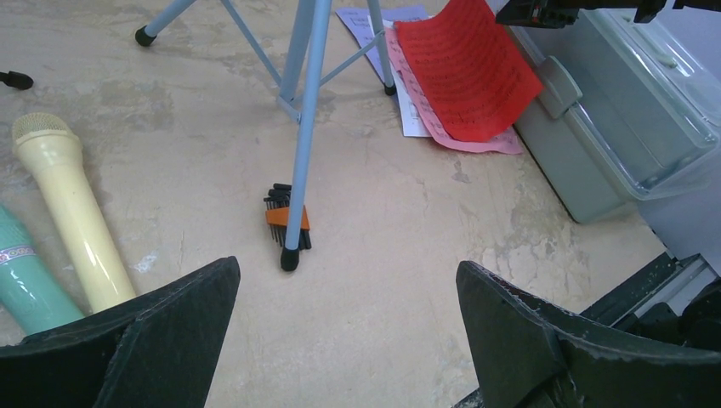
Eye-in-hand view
farthest of the green mic at (25,280) and the surface at (250,283): surface at (250,283)
the green mic at (25,280)–the yellow mic at (72,221) distance (centimetres): 6
the surface at (87,95) distance to camera (centimetres): 41
